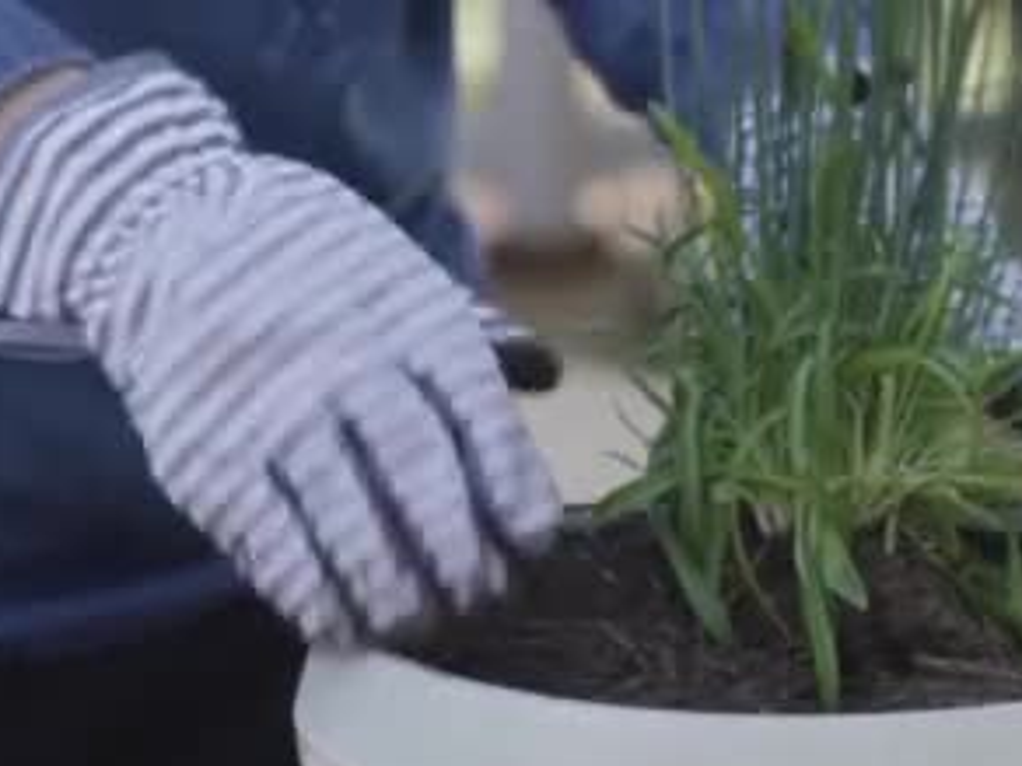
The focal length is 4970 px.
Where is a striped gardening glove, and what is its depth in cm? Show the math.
Location: (267, 351)
Edges: (29, 120), (498, 589)
Size in the image = √((498 - 29)² + (589 - 120)²) = 663 px
Real size ≈ 22.2 cm
Distance from the camera = focal length · real size / size in the image = 4970 · 22.2 / 663 = 166.4 cm
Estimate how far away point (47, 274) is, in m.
1.699
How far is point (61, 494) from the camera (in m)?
2.144
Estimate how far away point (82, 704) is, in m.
2.216
